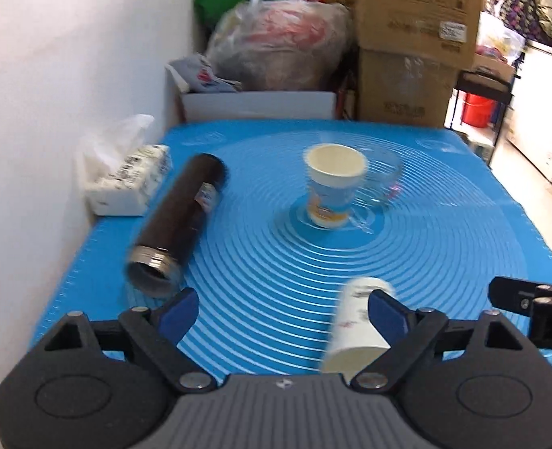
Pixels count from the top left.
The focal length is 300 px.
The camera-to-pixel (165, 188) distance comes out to 447 mm.
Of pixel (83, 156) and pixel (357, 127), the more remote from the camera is pixel (357, 127).
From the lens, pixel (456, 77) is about 574 mm away.
